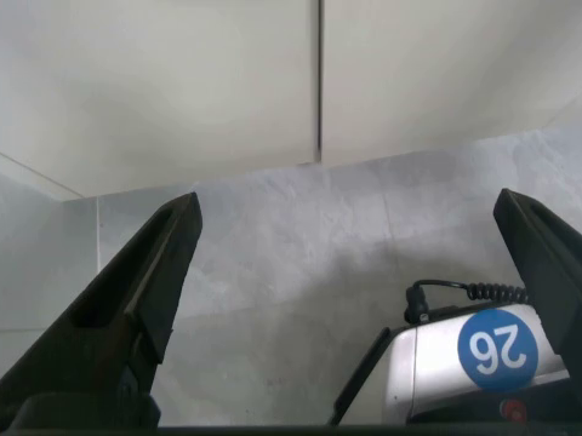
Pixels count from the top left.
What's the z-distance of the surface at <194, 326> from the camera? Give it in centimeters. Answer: It's 72.0 cm away.
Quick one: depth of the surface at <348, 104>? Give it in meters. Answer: The depth is 0.500 m.
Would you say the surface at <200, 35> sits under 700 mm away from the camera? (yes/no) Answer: Yes.
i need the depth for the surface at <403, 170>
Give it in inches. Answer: Approximately 30.2 in.
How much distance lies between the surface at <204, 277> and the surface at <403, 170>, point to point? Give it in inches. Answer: approx 17.1 in
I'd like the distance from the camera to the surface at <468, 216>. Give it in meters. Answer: The depth is 0.735 m.
